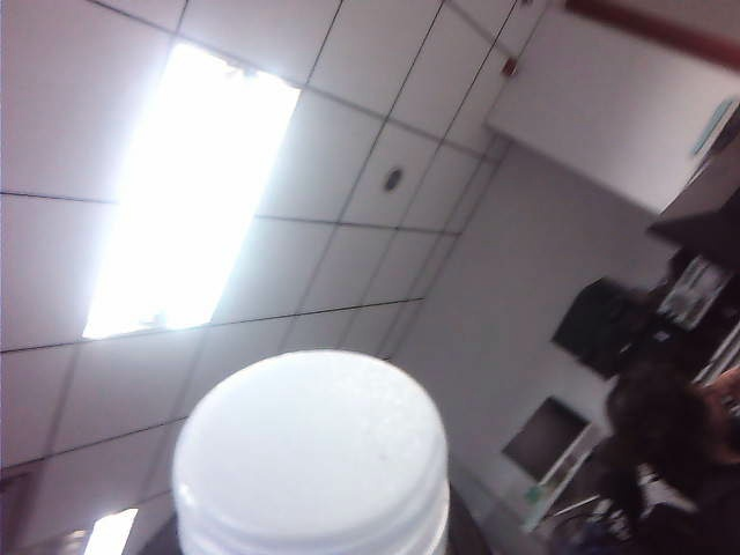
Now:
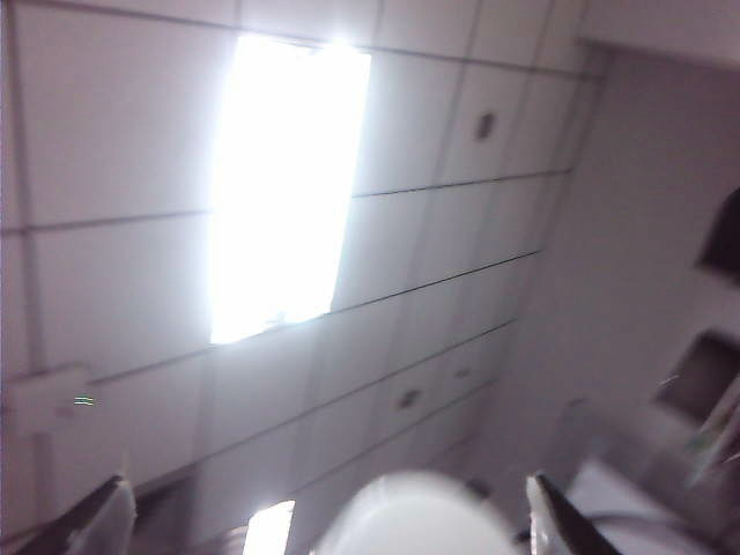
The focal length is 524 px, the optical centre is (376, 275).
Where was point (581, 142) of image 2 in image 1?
[475, 210]
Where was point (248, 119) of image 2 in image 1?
[169, 122]
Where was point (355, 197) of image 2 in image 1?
[259, 217]
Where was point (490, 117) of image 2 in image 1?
[399, 173]
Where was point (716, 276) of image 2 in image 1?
[561, 353]
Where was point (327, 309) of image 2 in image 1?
[208, 320]
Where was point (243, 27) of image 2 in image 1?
[184, 35]
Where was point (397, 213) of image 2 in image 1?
[298, 240]
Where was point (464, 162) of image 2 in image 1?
[370, 206]
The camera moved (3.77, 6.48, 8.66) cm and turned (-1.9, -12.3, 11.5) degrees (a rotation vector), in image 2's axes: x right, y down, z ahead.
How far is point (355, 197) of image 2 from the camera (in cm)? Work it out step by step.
Match in image 1: (259, 217)
Lens distortion: small
Without the rotation = (259, 217) rotated by (1.9, 12.3, -11.5) degrees = (362, 214)
Shift in y = 214 − 197 = 17 px
Pixels from centre = 214 − 275 = -61 px
Depth = (focal length × move down − pixels from centre × move ahead) ÷ shift = (524 × 6.48 − (-61) × 8.66) ÷ 17 = (3395.52 − (-528.26)) ÷ 17 = 3923.78 ÷ 17 = 230.8 cm
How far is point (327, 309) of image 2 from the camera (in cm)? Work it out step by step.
Match in image 1: (208, 320)
Lens distortion: small
Without the rotation = (208, 320) rotated by (1.9, 12.3, -11.5) degrees = (335, 321)
Shift in y = 321 − 309 = 12 px
Pixels from centre = 321 − 275 = 46 px
Depth = (focal length × move down − pixels from centre × move ahead) ÷ shift = (524 × 6.48 − 46 × 8.66) ÷ 12 = (3395.52 − 398.36) ÷ 12 = 2997.16 ÷ 12 = 249.8 cm
